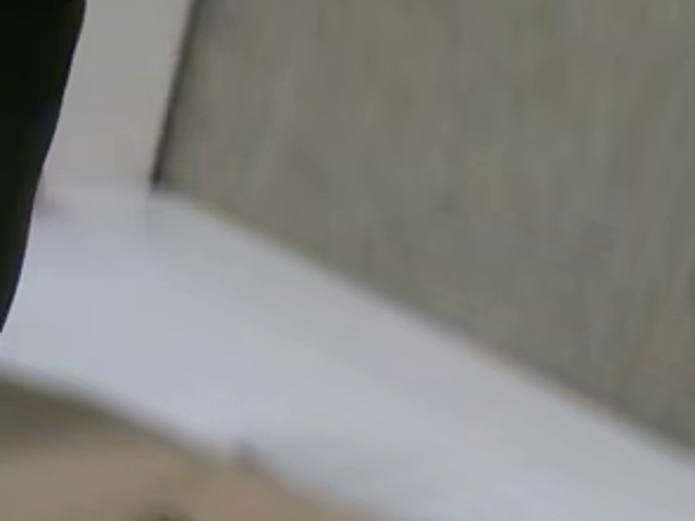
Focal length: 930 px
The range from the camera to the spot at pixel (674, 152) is 64.6 centimeters.
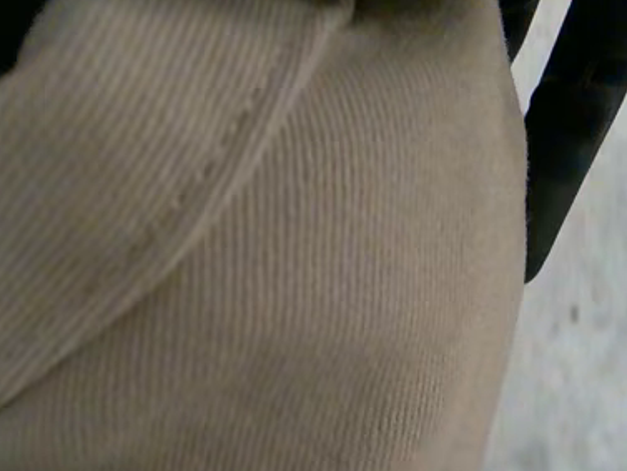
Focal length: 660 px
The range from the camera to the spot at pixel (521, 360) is 47.8 centimeters.
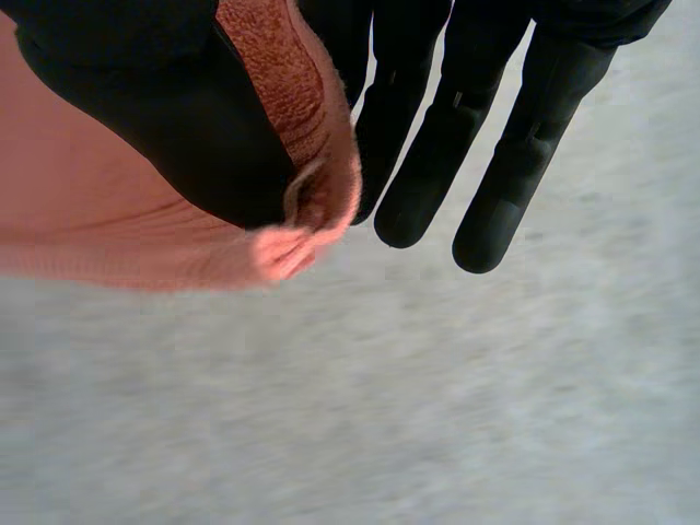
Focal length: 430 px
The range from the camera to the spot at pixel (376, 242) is 57.4 centimeters.
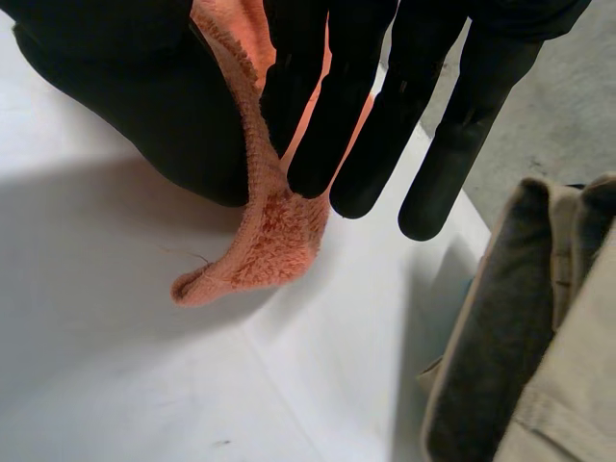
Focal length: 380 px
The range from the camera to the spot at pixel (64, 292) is 12.4 centimeters.
